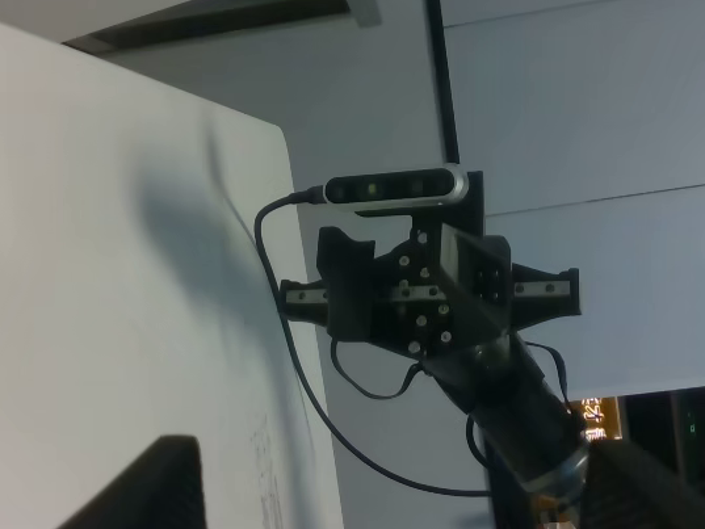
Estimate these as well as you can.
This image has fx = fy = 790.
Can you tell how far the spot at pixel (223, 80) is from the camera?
About 1.47 metres from the camera.
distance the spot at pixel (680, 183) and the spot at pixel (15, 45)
That's roughly 1.24 metres.
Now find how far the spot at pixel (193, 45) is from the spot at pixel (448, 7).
They're about 0.47 metres apart.
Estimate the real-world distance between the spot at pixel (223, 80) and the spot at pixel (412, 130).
Approximately 0.36 metres.
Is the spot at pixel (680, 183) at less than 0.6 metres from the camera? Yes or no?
no
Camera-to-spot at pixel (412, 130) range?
I'd estimate 1.42 metres.
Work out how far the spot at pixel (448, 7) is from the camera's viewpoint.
Its depth is about 1.39 metres.
